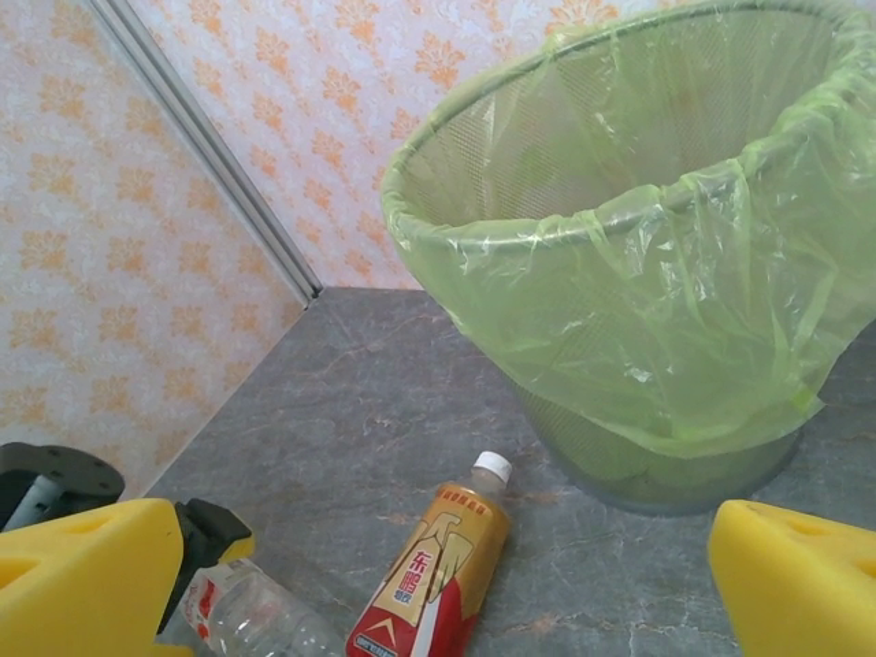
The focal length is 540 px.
Is 3 in of forward travel enough to carry the fingertips beyond the point where they line up with the bin at (634, 208)? Reply YES or NO. Answer: NO.
Going by the photo, to move the bottle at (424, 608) to where the bin at (634, 208) is, would you go right or left? Answer: Right.
is the bottle down or up from the bin at (634, 208) in the photo? one word answer Answer: Down.
Would a robot that picked up the bin at (634, 208) and carried it to the bottle need to move it farther from the camera or closer to the camera? Answer: Farther.
